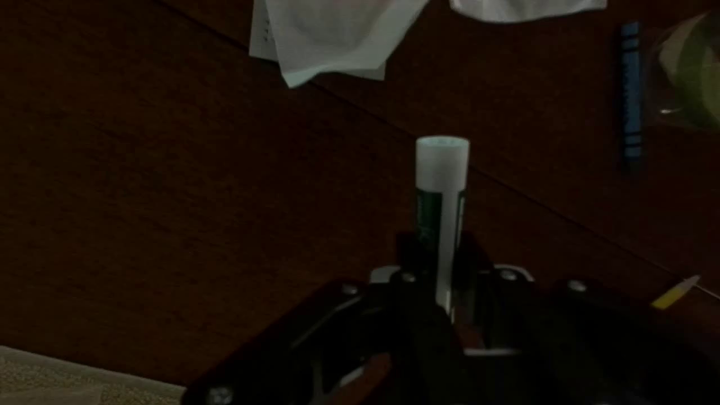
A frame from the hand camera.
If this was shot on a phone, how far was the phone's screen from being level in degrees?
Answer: 16
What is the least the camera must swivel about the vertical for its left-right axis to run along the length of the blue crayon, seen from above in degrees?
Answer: 79
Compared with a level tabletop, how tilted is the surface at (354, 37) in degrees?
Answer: 17
